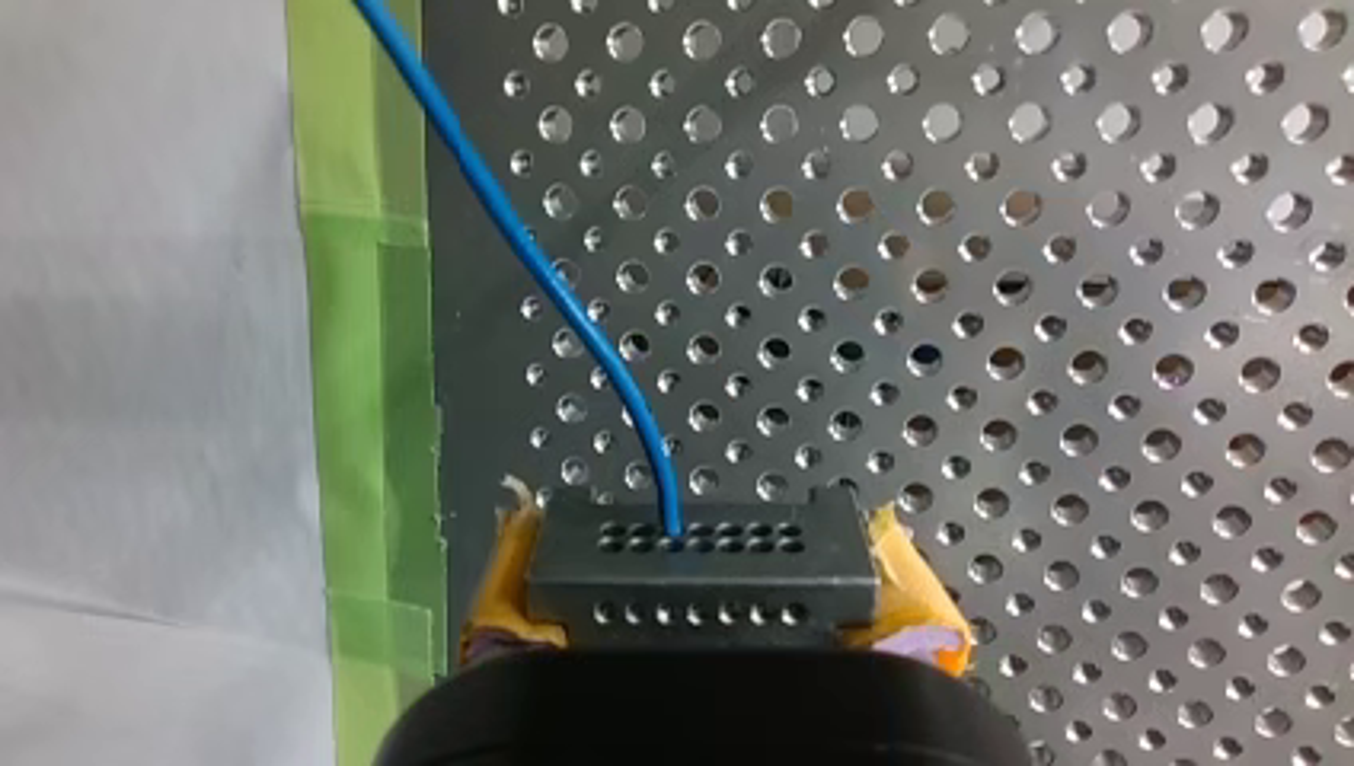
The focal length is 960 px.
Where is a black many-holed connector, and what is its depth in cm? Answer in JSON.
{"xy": [704, 560], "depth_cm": 11.4}
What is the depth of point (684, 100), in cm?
24.8
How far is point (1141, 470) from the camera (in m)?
0.253
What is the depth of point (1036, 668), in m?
0.278
